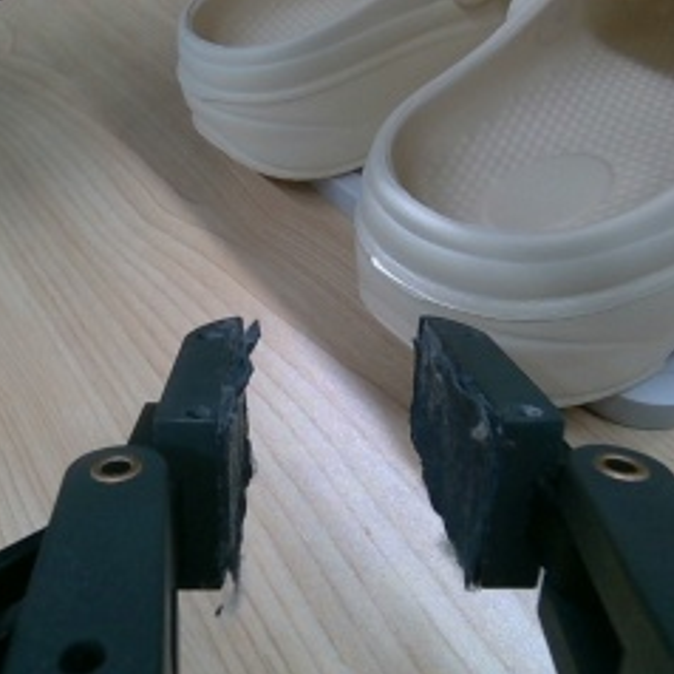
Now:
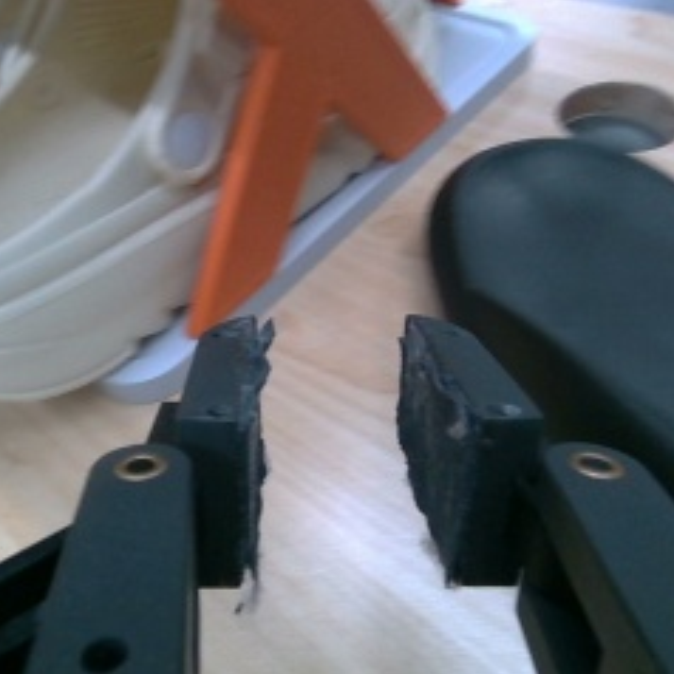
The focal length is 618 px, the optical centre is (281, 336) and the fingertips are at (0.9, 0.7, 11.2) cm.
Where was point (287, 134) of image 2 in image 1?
out of view
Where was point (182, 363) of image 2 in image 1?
out of view
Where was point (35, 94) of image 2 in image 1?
[552, 22]
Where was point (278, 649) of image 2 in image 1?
out of view
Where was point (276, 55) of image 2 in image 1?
out of view
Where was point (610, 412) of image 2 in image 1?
out of view
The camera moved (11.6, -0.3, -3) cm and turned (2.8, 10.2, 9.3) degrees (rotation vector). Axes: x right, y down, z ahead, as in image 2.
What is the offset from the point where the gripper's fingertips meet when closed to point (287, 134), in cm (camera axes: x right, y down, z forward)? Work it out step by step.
Match in image 1: out of view, so can't triangulate
Depth ≈ 18.5 cm
Right of the camera = (x − centre x) × depth ÷ focal length = (287 − 281) × 18.5 ÷ 618 = 0.2 cm
Down from the camera = (y − centre y) × depth ÷ focal length = (134 − 336) × 18.5 ÷ 618 = -6.0 cm
Offset = (right, down, depth) − fingertips = (0.2, -6.0, 18.5) − (0.9, 0.7, 11.2) = (-0.7, -6.7, 7.3) cm
Is that point where the fingertips would close? no
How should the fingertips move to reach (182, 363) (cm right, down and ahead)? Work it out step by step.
Match in image 1: out of view, so can't triangulate
Depth ≈ 20.0 cm
Right of the camera = (x − centre x) × depth ÷ focal length = (182 − 281) × 20.0 ÷ 618 = -3.2 cm
Down from the camera = (y − centre y) × depth ÷ focal length = (363 − 336) × 20.0 ÷ 618 = 0.9 cm
Offset = (right, down, depth) − fingertips = (-3.2, 0.9, 20.0) − (0.9, 0.7, 11.2) = (-4.1, 0.2, 8.8) cm
Is that point where the fingertips would close? no
